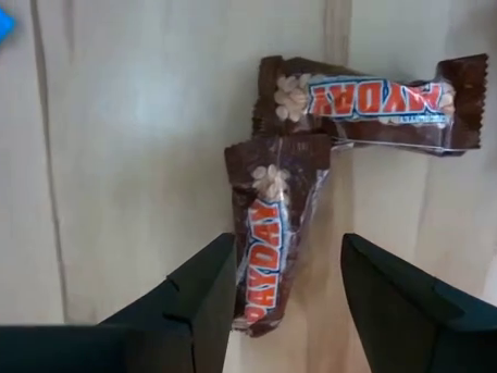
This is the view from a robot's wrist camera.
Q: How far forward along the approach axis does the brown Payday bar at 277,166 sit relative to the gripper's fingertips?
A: 3.8 cm
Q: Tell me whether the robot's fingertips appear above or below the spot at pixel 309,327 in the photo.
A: Above
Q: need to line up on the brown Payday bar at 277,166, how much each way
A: Left: 0.6 cm, up: 1.7 cm
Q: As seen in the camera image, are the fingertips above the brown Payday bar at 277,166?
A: No
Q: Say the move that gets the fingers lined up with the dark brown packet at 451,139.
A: Right: 6.8 cm, up: 2.5 cm
